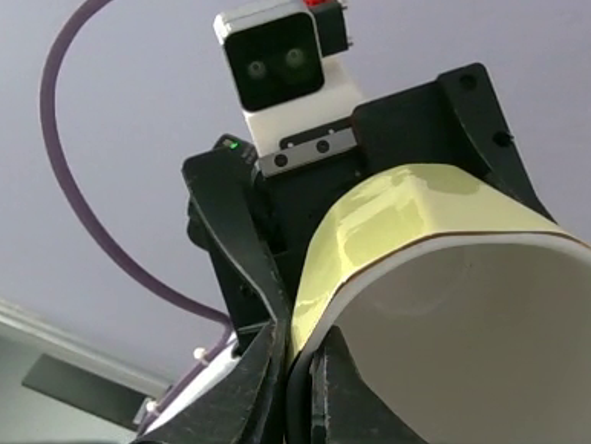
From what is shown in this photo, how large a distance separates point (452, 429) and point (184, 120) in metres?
0.606

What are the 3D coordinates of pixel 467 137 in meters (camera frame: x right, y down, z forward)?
(0.070, -0.034, 0.244)

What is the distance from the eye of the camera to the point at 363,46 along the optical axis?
0.641m

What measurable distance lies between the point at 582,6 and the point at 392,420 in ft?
1.998

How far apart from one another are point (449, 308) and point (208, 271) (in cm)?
62.8

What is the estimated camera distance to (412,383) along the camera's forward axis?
181 mm

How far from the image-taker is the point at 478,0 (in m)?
0.598

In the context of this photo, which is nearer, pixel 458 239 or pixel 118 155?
pixel 458 239

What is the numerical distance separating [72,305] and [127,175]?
0.783 ft

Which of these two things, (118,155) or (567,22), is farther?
(118,155)

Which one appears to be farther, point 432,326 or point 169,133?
point 169,133

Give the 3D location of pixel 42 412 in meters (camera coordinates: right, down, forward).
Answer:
(-1.312, 0.987, 3.104)

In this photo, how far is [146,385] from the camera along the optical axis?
0.878m

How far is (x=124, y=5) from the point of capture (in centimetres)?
68.3

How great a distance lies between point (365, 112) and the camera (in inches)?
10.60

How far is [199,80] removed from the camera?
698mm

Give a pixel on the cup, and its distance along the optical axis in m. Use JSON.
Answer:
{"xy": [496, 310], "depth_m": 0.178}

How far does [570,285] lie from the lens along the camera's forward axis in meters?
0.149
